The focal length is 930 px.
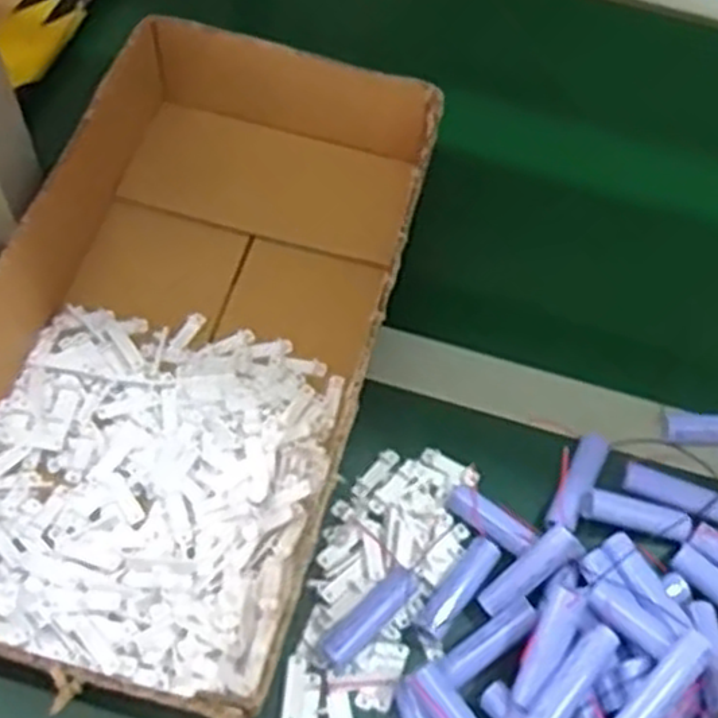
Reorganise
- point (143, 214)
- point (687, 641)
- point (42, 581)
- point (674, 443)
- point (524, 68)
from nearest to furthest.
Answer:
1. point (687, 641)
2. point (42, 581)
3. point (674, 443)
4. point (143, 214)
5. point (524, 68)

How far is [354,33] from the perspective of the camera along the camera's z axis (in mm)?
1043

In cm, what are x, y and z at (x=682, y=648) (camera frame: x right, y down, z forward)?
(16.4, 14.7, 46.6)

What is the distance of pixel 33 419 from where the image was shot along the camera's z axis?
0.563 metres

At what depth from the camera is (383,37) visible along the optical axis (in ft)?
3.369

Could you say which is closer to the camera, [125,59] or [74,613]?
[74,613]

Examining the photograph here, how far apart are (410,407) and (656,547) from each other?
17.5cm

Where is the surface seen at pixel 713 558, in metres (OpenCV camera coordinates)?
(0.212, 0.120, 0.549)

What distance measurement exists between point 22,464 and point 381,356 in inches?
8.95

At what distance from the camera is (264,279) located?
25.48 inches

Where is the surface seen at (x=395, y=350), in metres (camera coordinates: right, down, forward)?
(0.024, -0.005, 0.616)

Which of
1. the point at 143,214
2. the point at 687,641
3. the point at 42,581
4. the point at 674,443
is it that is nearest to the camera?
the point at 687,641

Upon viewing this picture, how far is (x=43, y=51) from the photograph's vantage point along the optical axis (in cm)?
72.6

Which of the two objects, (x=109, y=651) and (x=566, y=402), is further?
(x=566, y=402)

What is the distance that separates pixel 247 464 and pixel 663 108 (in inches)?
23.25

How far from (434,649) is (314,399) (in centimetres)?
16.9

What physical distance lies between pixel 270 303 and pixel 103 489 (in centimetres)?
17.1

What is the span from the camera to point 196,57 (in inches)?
25.75

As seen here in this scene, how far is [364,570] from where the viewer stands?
53.9 cm

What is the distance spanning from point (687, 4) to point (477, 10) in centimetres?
21.5

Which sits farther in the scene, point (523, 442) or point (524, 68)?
point (524, 68)

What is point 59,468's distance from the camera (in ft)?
1.817

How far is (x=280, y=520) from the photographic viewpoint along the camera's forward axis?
21.17 inches
